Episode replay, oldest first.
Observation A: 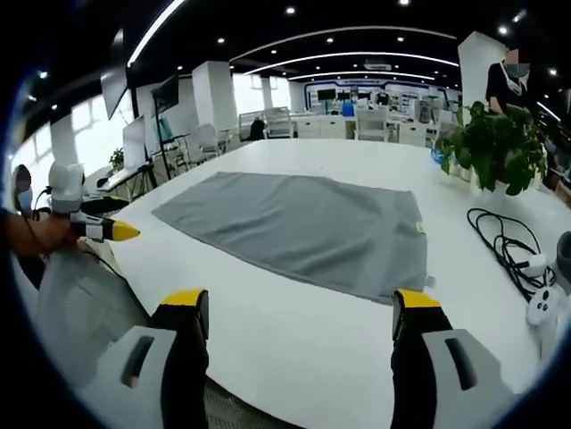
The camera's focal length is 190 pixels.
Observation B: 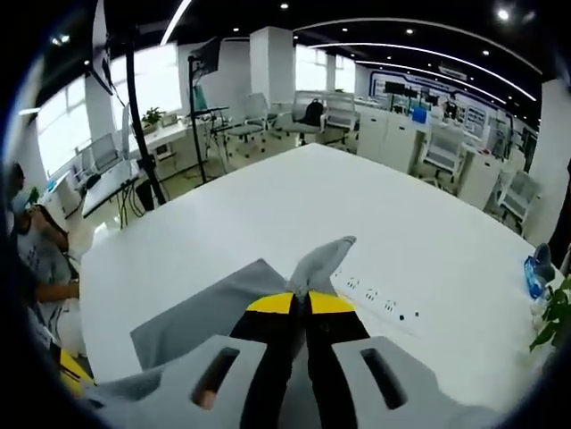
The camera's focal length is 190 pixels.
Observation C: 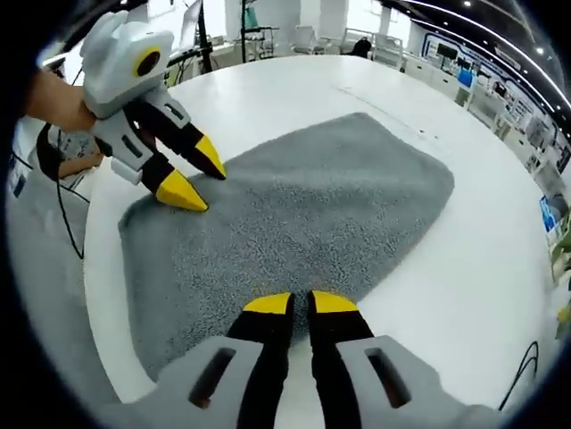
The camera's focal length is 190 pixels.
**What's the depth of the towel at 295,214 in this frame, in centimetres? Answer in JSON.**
{"value_cm": 16}

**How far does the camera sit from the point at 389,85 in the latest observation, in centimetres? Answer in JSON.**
{"value_cm": 44}

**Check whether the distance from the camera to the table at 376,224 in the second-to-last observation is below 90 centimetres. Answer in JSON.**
{"value": true}

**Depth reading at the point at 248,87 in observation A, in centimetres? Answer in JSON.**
{"value_cm": 534}

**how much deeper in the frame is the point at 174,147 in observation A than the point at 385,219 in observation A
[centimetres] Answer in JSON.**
{"value_cm": 174}

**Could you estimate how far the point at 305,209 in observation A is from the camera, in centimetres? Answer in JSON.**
{"value_cm": 41}

